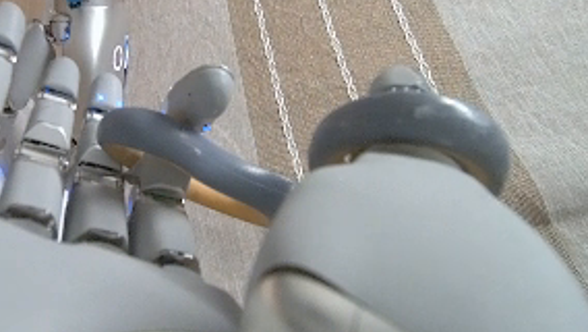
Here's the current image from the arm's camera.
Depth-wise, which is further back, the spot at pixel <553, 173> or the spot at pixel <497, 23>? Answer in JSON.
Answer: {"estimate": "spot at pixel <497, 23>"}
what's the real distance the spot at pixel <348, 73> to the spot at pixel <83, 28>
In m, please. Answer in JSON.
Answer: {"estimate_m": 0.49}
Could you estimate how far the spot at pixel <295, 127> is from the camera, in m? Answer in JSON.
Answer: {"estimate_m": 0.73}
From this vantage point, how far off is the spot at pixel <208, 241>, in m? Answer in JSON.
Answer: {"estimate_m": 0.66}
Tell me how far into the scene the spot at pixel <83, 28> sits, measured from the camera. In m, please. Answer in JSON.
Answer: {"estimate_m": 0.33}
